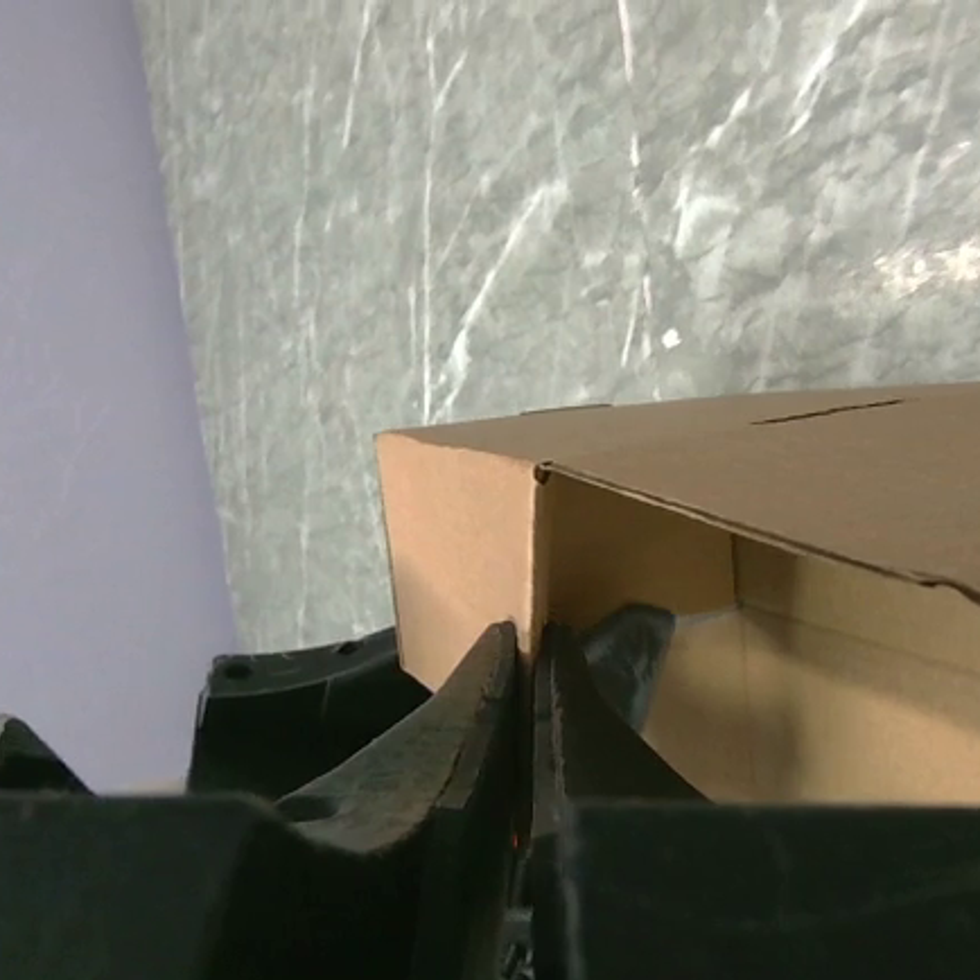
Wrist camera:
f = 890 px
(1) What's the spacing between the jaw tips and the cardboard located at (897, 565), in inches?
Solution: 3.1 inches
